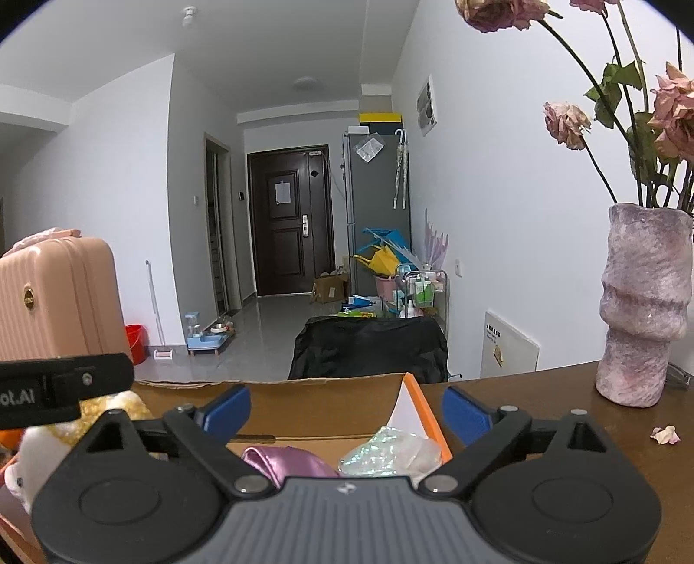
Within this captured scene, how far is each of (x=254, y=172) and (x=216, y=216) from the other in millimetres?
1266

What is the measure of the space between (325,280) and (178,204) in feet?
6.98

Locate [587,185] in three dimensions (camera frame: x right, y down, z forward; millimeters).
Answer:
(569, -305, 566)

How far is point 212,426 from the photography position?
9.7 centimetres

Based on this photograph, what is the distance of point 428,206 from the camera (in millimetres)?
2080

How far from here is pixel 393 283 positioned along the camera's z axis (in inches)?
92.10

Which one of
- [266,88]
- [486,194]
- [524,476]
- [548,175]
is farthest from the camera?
[266,88]

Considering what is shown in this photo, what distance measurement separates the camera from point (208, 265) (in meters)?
3.10

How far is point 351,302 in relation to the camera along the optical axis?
278.6 cm

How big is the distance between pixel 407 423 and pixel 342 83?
3.98 meters

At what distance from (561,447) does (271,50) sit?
3.33m

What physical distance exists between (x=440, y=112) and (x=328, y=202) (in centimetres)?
297.1

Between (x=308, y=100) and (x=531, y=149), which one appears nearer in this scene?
(x=531, y=149)

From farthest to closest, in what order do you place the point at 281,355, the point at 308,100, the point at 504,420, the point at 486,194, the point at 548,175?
the point at 308,100
the point at 281,355
the point at 486,194
the point at 548,175
the point at 504,420

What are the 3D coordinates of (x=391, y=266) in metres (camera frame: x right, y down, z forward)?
(0.329, -0.354, 2.400)

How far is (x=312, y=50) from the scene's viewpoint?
7.508 feet

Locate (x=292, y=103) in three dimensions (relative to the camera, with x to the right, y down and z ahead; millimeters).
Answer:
(-744, -2798, 3598)

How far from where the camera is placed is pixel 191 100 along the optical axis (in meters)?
2.32

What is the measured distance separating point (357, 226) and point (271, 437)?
2.58 m

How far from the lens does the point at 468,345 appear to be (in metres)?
1.50

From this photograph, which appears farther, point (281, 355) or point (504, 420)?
point (281, 355)

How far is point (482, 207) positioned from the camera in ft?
4.02

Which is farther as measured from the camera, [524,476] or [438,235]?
[438,235]
